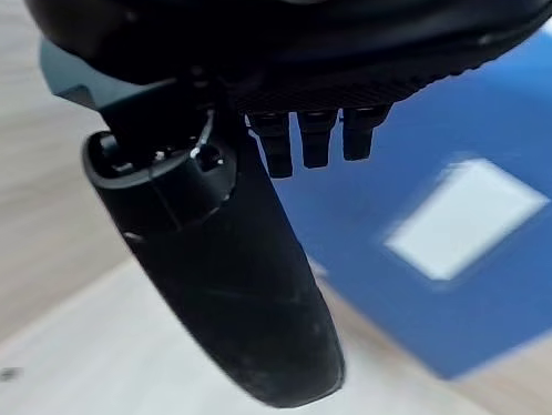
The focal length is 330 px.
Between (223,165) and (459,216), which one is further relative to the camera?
(459,216)

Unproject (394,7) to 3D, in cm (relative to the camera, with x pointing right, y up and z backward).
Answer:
(1.7, 2.8, -4.7)

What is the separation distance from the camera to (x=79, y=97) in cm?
6.2

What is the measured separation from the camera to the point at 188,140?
0.204ft

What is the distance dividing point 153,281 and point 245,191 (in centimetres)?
3.0

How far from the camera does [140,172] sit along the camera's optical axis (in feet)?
0.199

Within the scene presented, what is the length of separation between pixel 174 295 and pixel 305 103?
5.1cm

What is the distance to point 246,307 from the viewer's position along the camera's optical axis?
0.256 ft

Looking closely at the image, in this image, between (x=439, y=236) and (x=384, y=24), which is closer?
(x=384, y=24)

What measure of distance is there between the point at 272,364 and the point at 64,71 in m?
0.081

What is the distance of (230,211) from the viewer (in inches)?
2.59

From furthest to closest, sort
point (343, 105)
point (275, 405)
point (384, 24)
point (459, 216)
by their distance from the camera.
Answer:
1. point (459, 216)
2. point (275, 405)
3. point (343, 105)
4. point (384, 24)

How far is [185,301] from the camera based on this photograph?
0.250ft

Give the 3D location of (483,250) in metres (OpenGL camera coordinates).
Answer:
(0.148, -0.030, -0.243)

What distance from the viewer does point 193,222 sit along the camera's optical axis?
6.4 centimetres

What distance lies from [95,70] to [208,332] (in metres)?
0.061

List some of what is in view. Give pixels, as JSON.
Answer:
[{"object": "folder", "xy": [515, 123]}, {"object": "white label", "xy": [467, 218]}]

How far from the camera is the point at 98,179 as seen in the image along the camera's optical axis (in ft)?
0.200
